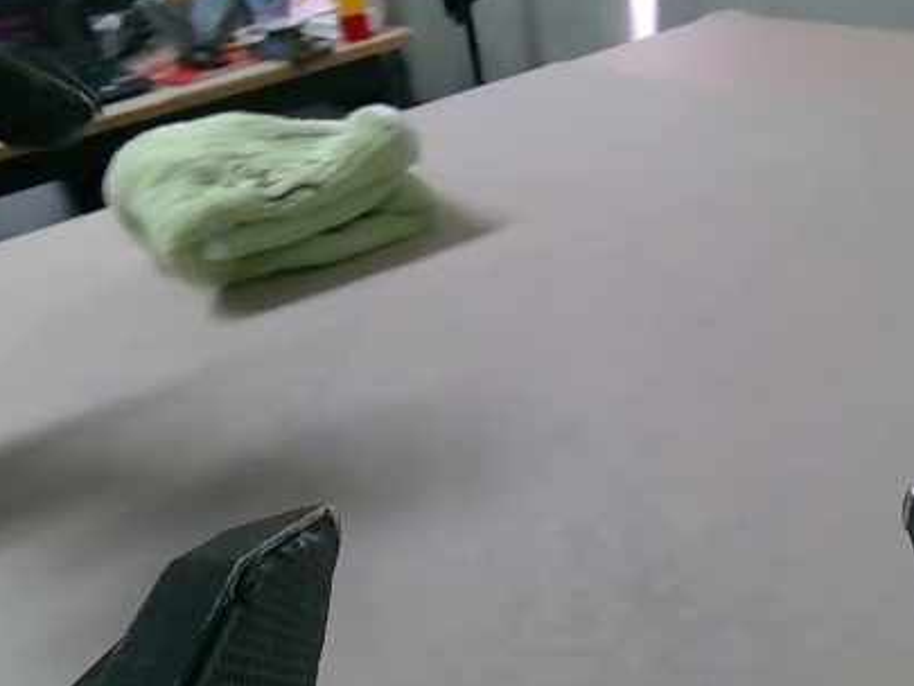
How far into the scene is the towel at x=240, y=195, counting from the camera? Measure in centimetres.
About 43.4 centimetres.
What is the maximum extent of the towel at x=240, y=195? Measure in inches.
Roughly 6.2 inches.
